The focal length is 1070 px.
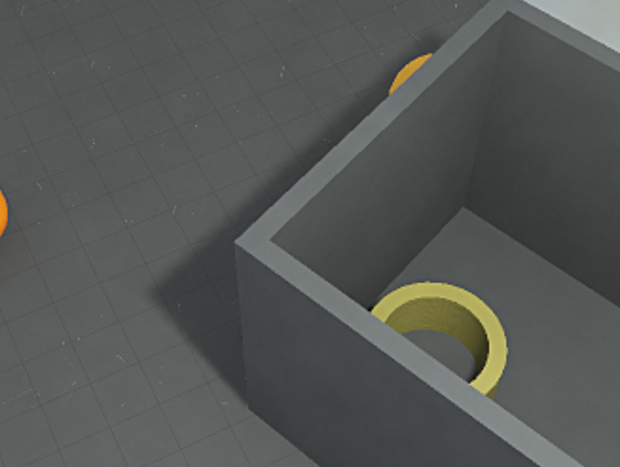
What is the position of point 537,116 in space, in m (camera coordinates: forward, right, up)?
(0.747, 0.156, 0.080)

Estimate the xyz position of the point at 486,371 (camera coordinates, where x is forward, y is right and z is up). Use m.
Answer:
(0.742, 0.121, -0.095)

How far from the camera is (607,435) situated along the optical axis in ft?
2.52

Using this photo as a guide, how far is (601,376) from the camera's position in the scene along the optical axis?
79.4cm

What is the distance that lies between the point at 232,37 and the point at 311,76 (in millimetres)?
88

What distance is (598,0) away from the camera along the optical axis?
7.603 ft

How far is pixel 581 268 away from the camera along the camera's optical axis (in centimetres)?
82.7

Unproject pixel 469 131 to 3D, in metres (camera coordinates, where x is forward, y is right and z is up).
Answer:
(0.778, 0.114, 0.073)

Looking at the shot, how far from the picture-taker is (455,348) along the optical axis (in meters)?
0.81

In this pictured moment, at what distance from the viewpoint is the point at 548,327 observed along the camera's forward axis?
0.82 m

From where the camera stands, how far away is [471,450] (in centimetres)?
56.7

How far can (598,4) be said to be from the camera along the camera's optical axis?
2311mm

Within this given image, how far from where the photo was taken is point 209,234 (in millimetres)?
864
